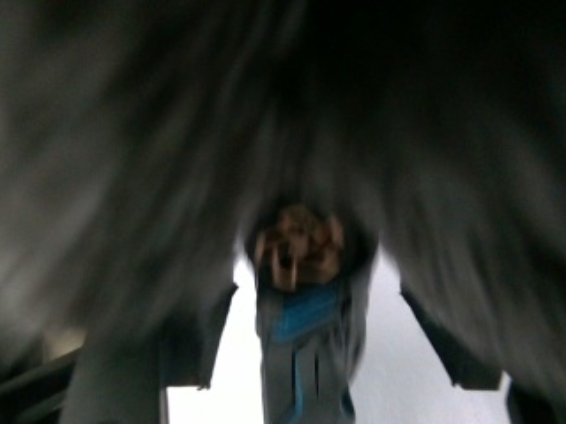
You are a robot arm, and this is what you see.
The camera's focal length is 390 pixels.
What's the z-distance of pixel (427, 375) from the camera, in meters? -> 0.178 m
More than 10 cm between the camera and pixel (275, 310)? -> no
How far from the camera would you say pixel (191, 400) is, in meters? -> 0.175 m
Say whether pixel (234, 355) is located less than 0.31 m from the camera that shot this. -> yes
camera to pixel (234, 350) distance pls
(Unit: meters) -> 0.188 m
